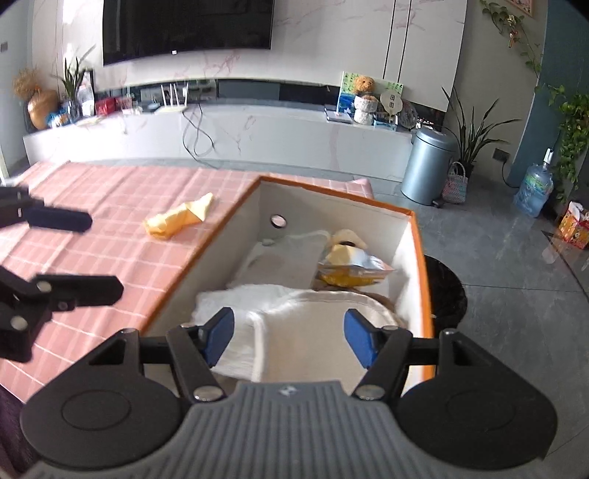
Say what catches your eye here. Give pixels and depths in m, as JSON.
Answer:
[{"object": "orange box", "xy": [419, 258], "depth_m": 0.262}]

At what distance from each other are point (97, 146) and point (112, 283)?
1.990m

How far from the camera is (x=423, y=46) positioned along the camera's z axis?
47.32 inches

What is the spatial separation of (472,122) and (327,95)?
0.997 meters

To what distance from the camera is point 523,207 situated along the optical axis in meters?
1.583

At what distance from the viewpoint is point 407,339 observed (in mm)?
83

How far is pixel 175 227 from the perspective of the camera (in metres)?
0.426

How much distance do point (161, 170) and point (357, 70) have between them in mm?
1379

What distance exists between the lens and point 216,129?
1.456 m

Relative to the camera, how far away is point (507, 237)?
1290 millimetres

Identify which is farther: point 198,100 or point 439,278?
point 198,100

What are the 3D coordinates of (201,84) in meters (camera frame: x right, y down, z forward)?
(-0.571, -1.047, 1.481)

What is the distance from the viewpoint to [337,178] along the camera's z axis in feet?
5.023

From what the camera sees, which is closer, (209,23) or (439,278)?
(439,278)

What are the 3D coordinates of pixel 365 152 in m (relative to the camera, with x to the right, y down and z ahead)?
(0.434, -0.547, 1.490)

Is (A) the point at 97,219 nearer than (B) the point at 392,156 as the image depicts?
Yes

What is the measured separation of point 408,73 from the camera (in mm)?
1344

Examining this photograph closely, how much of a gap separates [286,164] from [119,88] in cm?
140.4
